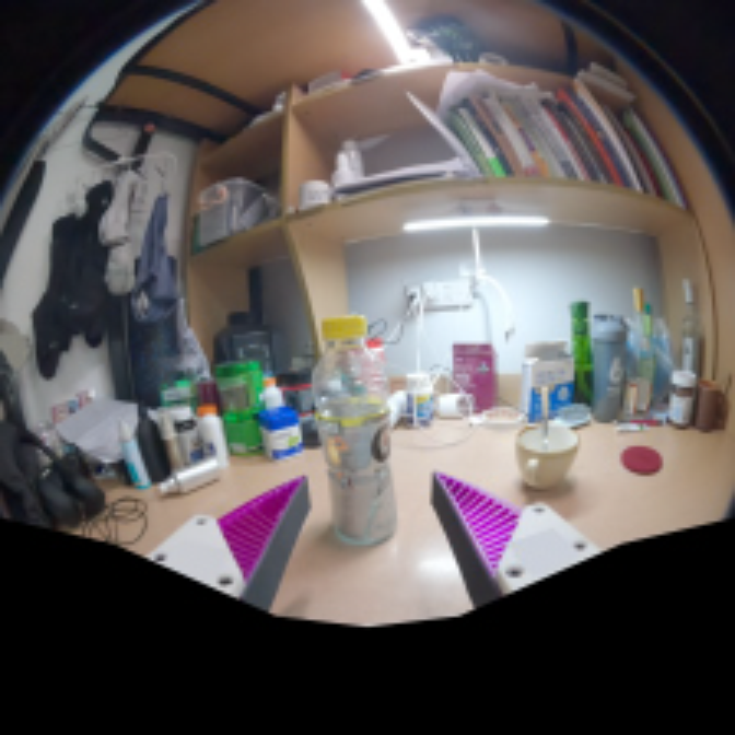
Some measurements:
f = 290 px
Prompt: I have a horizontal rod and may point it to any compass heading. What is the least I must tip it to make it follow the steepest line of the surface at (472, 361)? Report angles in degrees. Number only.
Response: 84

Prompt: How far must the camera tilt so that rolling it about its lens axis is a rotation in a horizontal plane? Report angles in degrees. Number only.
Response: 82

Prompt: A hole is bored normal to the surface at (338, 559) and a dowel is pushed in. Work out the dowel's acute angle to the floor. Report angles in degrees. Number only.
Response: 90

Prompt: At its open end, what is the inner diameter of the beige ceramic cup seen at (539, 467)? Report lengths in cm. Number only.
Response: 9.0

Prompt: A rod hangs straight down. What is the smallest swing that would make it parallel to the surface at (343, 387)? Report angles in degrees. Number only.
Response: 15

